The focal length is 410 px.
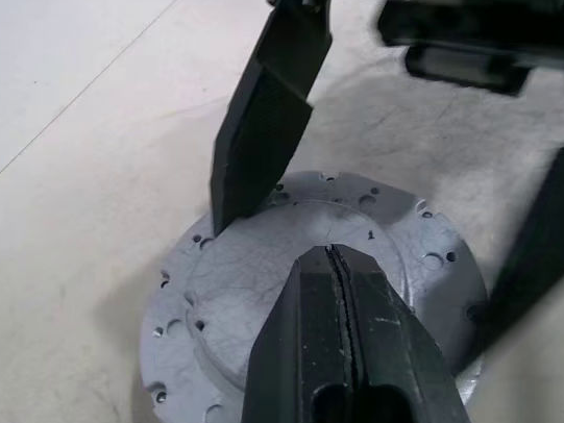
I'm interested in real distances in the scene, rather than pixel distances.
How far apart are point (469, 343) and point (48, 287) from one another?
0.157 meters

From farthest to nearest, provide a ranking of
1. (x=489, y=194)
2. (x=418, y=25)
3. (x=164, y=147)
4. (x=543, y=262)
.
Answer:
(x=164, y=147)
(x=489, y=194)
(x=418, y=25)
(x=543, y=262)

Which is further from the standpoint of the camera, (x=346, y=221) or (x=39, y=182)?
(x=39, y=182)

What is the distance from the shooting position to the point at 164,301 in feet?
0.399

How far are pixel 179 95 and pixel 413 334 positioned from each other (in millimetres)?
204

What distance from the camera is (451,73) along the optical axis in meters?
0.109

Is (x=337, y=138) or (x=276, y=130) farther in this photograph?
(x=337, y=138)

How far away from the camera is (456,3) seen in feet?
0.293

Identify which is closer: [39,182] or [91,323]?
[91,323]

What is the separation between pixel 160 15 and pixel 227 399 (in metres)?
0.294

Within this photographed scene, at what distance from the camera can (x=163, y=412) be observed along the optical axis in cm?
10.3

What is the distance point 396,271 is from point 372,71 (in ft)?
0.421

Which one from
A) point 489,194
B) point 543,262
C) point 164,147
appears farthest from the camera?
point 164,147

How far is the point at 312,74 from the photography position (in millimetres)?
130

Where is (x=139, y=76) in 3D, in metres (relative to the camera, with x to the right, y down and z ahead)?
(-0.088, -0.084, 0.258)

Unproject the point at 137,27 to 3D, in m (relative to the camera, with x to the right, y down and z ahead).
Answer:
(-0.106, -0.135, 0.303)

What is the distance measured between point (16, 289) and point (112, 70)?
16.0 centimetres

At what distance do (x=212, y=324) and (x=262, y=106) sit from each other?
0.064 meters

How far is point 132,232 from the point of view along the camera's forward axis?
17.3cm

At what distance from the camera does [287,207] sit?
0.433ft

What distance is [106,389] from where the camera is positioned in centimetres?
13.3

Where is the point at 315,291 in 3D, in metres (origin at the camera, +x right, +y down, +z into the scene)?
(0.006, 0.014, 0.071)

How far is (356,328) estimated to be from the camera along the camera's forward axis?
63 millimetres
